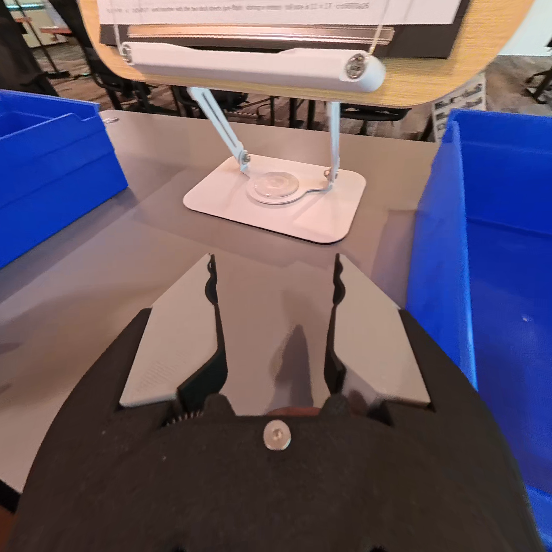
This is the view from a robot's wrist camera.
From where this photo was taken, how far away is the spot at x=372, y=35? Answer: Measured from the camera, the spot at x=372, y=35 is 14.1 centimetres away.
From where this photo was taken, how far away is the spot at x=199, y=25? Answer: Measured from the camera, the spot at x=199, y=25 is 17.8 centimetres away.
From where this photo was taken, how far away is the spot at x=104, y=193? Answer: Measured from the camera, the spot at x=104, y=193 is 32.1 centimetres away.
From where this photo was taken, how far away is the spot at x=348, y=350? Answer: Measured from the camera, the spot at x=348, y=350 is 7.3 centimetres away.
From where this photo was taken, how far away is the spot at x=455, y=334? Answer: Measured from the camera, the spot at x=455, y=334 is 9.4 centimetres away.
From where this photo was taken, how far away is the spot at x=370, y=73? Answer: Measured from the camera, the spot at x=370, y=73 is 14.0 centimetres away.
